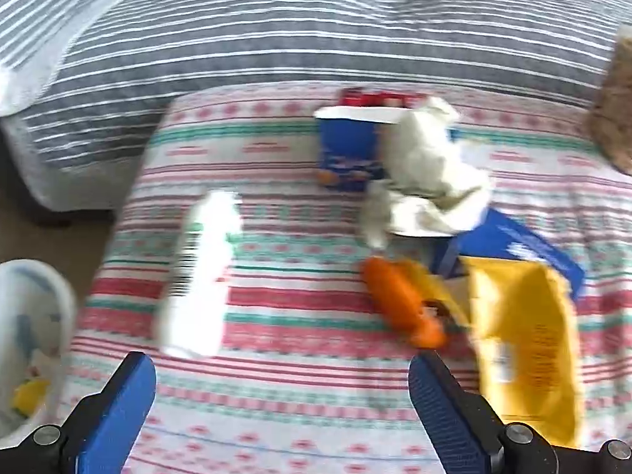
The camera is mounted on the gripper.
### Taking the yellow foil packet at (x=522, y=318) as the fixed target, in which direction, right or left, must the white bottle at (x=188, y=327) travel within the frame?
right

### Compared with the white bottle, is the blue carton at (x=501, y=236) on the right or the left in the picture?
right

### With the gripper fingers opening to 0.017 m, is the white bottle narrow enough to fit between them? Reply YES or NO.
NO

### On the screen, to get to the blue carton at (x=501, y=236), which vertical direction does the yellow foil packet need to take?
up

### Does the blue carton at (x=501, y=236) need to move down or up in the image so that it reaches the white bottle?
down

